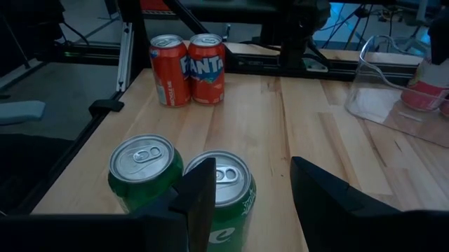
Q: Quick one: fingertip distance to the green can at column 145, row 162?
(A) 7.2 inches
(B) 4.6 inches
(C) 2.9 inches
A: B
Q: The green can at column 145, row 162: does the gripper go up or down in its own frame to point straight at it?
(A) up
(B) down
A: B
